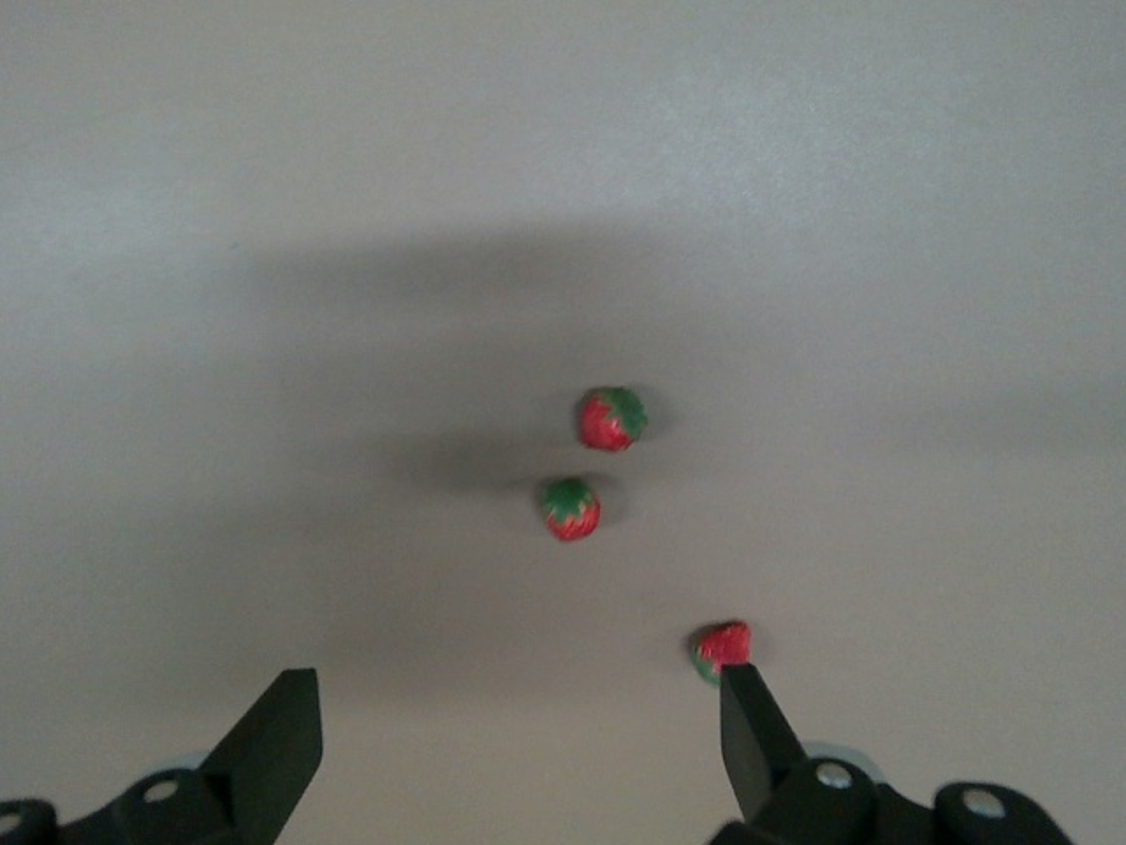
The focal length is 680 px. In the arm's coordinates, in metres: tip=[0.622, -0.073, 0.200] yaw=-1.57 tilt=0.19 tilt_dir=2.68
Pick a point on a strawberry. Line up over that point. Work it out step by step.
Strawberry: pixel (611, 418)
Where the gripper would land: (577, 424)
Offset right in the image ≈ 0.018 m
Offset up in the image ≈ 0.008 m
Image right, in the arm's axes = (cos(yaw), sin(yaw)) = (cos(-1.57), sin(-1.57)) = (0.001, -1.000)
Image up, in the arm's axes = (-sin(yaw), cos(yaw)) = (1.000, 0.001)
Move = offset right * image right + offset up * image up = 0.018 * (0.001, -1.000) + 0.008 * (1.000, 0.001) = (0.008, -0.018) m
New position = tip + move = (0.622, -0.073) + (0.008, -0.018) = (0.630, -0.091) m
Length of the move = sqrt(0.008^2 + (-0.018)^2) = 0.01970 m
Lined up before moving (within 0.02 m)? 0.01970 < 0.02, so yes
